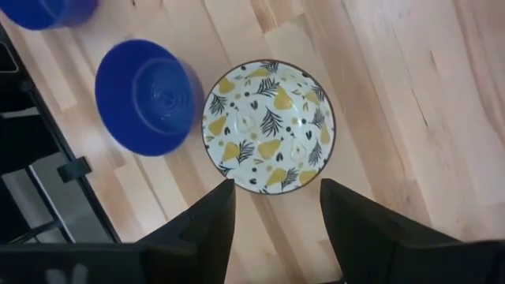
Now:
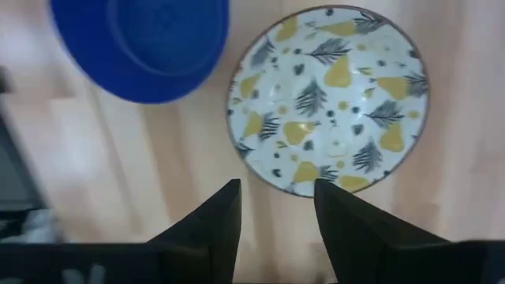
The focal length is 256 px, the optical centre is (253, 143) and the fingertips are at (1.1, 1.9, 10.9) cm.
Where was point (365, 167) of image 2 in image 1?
[314, 161]
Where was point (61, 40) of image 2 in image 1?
[107, 129]
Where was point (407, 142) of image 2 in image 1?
[331, 134]
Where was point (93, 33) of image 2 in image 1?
[126, 120]
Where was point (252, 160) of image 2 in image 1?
[231, 176]
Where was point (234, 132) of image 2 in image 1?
[213, 159]
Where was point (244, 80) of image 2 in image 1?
[210, 124]
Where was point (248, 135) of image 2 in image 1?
[226, 159]
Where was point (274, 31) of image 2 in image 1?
[215, 89]
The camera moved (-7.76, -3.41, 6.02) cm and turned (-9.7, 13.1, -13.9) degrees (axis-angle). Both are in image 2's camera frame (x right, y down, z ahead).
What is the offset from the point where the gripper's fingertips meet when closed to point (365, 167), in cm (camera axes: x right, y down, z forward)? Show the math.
In image 1: (314, 161)
Lens distortion: small
With the camera's turn undone = (314, 161) rotated by (9.7, -13.1, 13.9) degrees = (254, 125)
Parallax in x = 254 - 365 = -111 px
Pixels from centre = 254 - 253 = 1 px
Depth = (focal length * move right - pixels from centre * move ahead) / parallax = (256 * (-7.76) - 1 * 6.02) / (-111) = (-1986.56 - 6.02) / (-111) = -1992.58 / (-111) = 18.0 cm
Right of the camera = (x - centre x) * depth / focal length = (365 - 253) * 18.0 / 256 = 7.9 cm
Down from the camera = (y - centre y) * depth / focal length = (167 - 143) * 18.0 / 256 = 1.7 cm
From the fingertips = (right, down, depth) - fingertips = (7.9, 1.7, 18.0) - (1.1, 1.9, 10.9) = (6.8, -0.2, 7.1) cm
Is that point where the fingertips would close? no
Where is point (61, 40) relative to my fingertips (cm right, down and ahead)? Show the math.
In image 1: (107, 129)
Lens distortion: small
With the camera's turn undone = (107, 129) rotated by (9.7, -13.1, 13.9) degrees = (24, 27)
Parallax in x = 24 - 61 = -37 px
Pixels from centre = 24 - 253 = -229 px
Depth = (focal length * move right - pixels from centre * move ahead) / parallax = (256 * (-7.76) - (-229) * 6.02) / (-37) = (-1986.56 - (-1378.58)) / (-37) = -607.98 / (-37) = 16.4 cm
Right of the camera = (x - centre x) * depth / focal length = (61 - 253) * 16.4 / 256 = -12.3 cm
Down from the camera = (y - centre y) * depth / focal length = (40 - 143) * 16.4 / 256 = -6.6 cm
From the fingertips = (right, down, depth) - fingertips = (-12.3, -6.6, 16.4) - (1.1, 1.9, 10.9) = (-13.4, -8.5, 5.5) cm
Is that point where the fingertips would close? no
